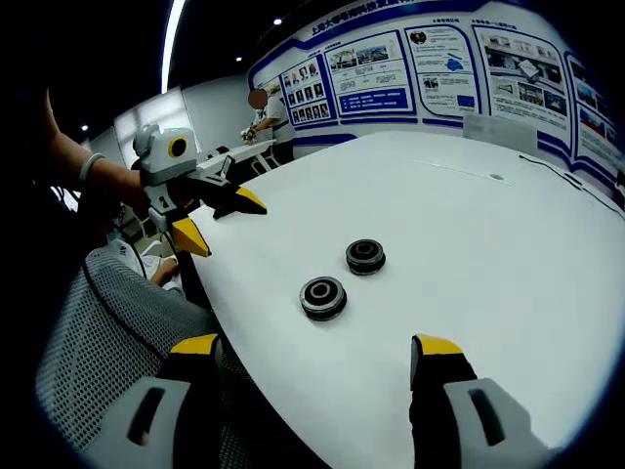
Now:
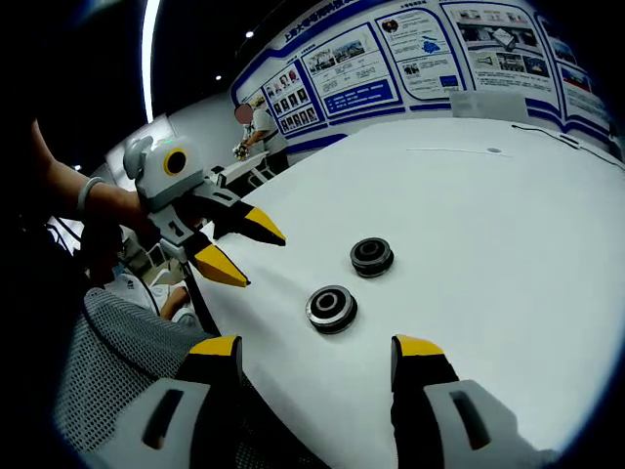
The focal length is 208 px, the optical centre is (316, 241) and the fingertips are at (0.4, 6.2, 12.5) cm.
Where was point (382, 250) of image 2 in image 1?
[376, 251]
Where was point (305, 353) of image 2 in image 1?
[294, 334]
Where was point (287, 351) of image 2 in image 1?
[277, 330]
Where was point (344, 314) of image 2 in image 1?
[334, 303]
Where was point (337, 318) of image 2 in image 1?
[328, 306]
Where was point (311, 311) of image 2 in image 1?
[304, 297]
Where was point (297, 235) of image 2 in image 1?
[291, 226]
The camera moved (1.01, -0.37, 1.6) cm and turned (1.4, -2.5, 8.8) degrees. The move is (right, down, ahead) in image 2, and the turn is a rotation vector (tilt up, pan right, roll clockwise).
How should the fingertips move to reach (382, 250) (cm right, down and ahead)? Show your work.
Match in image 1: (376, 251)
Lens distortion: small
Corrected for the turn = (376, 251) rotated by (-1.4, 2.5, -8.8) degrees = (387, 246)
Disparity in x = 387 - 382 = 5 px, too small to triangulate
Depth by eye ≈ 19.7 cm
Right of the camera ≈ 6.5 cm
Down from the camera ≈ 0.9 cm
Offset = (right, down, depth) - fingertips = (6.5, 0.9, 19.7) - (0.4, 6.2, 12.5) = (6.1, -5.3, 7.2) cm
Between the fingers? no
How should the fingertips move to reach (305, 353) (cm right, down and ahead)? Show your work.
Match in image 1: (294, 334)
Lens distortion: too large to triangulate
Depth by eye ≈ 15.6 cm
Right of the camera ≈ -0.9 cm
Down from the camera ≈ 9.4 cm
Offset = (right, down, depth) - fingertips = (-0.9, 9.4, 15.6) - (0.4, 6.2, 12.5) = (-1.3, 3.2, 3.1) cm
Between the fingers? no
